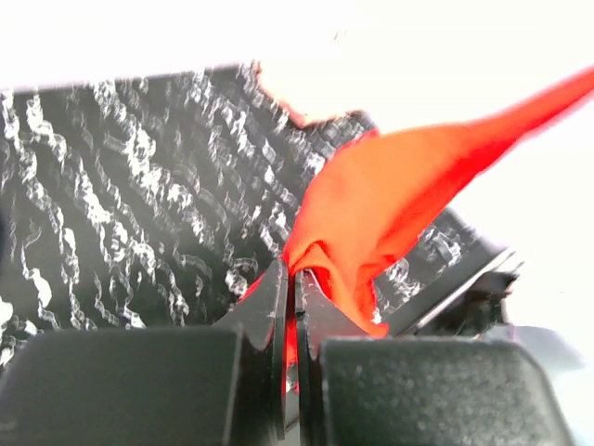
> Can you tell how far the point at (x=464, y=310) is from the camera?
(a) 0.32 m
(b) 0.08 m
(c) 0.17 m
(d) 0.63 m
d
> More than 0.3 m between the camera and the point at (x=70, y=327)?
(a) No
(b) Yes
b
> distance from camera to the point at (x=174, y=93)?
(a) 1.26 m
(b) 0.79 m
b
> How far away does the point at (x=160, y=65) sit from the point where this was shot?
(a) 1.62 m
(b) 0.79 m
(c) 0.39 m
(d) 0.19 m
b
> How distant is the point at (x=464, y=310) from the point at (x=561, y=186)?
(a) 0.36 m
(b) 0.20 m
a
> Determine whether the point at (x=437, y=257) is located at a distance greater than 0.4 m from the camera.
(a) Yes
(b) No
a
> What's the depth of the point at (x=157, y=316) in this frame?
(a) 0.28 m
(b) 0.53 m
b
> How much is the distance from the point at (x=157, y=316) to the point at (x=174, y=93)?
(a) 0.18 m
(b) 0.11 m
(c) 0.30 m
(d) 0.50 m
d
